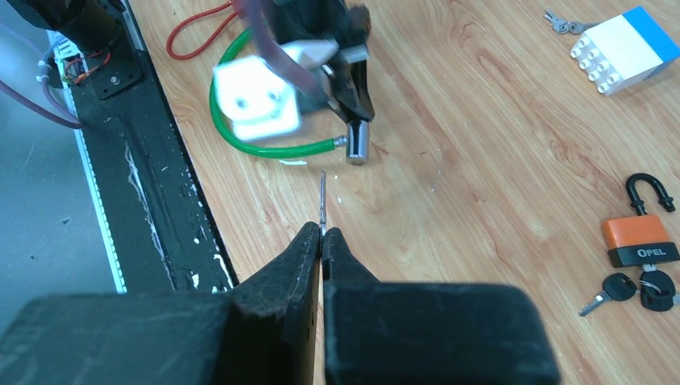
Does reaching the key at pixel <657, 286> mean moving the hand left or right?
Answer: right
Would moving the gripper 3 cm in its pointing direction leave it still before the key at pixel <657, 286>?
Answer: Yes.
